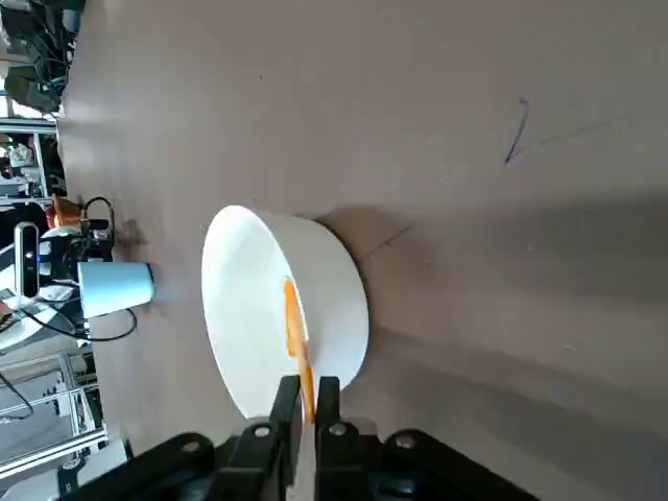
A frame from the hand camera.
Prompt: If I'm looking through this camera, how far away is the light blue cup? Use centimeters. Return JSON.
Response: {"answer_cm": 51.3}

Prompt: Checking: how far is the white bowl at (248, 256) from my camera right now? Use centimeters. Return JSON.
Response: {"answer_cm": 24.4}

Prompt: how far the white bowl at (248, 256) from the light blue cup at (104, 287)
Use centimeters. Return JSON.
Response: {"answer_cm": 36.5}

